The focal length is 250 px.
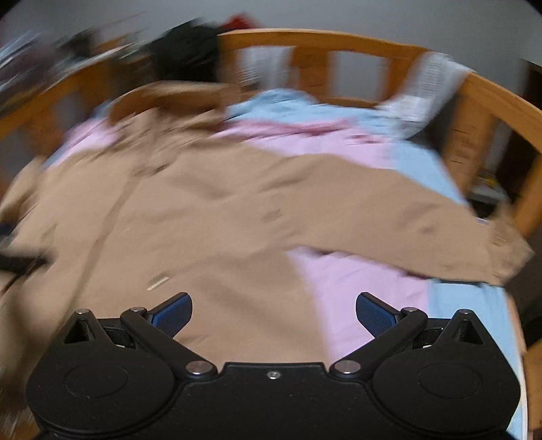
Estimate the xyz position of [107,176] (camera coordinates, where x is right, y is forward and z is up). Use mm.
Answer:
(-326, 406, 111)

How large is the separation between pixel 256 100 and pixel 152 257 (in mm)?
566

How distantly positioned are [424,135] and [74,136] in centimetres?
100.6

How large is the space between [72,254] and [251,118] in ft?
1.565

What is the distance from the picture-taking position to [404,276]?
0.257 meters

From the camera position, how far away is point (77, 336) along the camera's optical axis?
6.5 centimetres

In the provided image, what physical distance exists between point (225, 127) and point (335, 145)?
243 mm

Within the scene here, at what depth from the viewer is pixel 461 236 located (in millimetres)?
297

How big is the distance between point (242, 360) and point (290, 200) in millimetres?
219

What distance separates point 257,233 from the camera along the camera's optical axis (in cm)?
28.1

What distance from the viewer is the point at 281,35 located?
524mm

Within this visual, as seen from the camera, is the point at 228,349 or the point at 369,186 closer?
the point at 228,349

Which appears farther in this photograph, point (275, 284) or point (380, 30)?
point (380, 30)

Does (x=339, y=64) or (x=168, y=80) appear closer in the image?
(x=339, y=64)

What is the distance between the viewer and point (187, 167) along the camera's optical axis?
411 mm

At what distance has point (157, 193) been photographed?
0.371 m

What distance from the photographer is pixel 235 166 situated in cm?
40.7

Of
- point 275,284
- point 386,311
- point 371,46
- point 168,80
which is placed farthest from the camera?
point 168,80

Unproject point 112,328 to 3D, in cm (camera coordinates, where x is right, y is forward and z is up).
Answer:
(-5.9, 7.4, -3.5)

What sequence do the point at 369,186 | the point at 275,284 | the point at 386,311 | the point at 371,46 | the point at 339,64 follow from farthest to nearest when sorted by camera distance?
the point at 339,64 > the point at 371,46 > the point at 369,186 > the point at 275,284 > the point at 386,311

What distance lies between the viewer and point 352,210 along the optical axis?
32.8cm

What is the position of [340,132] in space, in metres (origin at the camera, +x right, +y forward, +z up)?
(0.149, 0.524, 0.229)

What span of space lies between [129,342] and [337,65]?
745 millimetres
